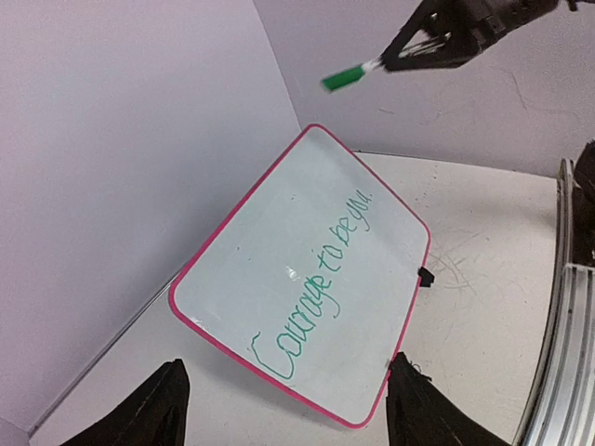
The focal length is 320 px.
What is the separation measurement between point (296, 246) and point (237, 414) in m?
0.27

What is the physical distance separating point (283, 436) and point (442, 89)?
28.49 inches

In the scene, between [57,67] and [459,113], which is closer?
[57,67]

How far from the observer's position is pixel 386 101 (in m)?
0.73

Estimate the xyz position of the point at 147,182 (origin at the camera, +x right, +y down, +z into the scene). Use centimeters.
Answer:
(-30.7, -7.5, 63.6)

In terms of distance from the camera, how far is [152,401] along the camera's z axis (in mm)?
67

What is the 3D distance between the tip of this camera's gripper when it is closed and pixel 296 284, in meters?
0.26

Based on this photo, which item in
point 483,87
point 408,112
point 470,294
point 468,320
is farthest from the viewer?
point 408,112

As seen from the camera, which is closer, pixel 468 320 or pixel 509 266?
pixel 468 320

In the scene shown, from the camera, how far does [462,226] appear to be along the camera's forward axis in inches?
20.86

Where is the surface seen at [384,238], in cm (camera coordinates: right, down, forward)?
(13.8, 3.1, 44.5)

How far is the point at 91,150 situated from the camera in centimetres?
52.5

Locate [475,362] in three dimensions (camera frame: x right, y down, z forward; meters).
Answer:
(0.250, 0.196, 0.345)

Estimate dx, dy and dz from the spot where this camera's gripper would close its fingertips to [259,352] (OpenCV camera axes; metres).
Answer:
(-0.030, 0.085, 0.205)

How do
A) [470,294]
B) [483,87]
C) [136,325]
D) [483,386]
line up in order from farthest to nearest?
[136,325]
[483,87]
[470,294]
[483,386]

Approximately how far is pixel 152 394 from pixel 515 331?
46.8 centimetres

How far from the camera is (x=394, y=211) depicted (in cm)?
48.0

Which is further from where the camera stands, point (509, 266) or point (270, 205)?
point (509, 266)

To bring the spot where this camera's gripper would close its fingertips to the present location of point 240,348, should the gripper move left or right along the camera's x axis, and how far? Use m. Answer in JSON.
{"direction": "left", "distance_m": 0.049}

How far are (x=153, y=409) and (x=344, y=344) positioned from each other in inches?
12.32

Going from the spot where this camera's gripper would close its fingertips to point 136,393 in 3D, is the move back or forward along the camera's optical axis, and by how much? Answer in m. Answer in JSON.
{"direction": "back", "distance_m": 0.025}

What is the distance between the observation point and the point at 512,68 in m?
0.47

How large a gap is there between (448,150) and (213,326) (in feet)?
2.22

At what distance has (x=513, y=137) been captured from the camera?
564 mm

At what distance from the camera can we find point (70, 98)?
0.47 meters

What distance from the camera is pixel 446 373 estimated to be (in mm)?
352

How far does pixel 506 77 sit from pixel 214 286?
651mm
